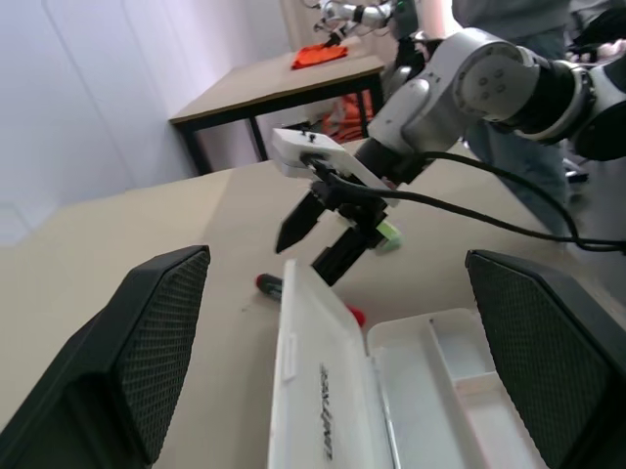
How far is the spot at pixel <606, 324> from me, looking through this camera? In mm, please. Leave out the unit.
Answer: 63
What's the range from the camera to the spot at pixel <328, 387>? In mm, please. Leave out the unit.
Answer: 213
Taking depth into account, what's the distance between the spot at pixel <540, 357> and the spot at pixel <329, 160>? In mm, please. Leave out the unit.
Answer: 219
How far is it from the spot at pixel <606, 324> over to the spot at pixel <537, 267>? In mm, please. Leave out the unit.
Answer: 18
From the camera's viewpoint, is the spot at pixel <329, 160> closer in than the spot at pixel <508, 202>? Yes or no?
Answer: Yes.
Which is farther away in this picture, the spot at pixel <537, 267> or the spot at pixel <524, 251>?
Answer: spot at pixel <524, 251>
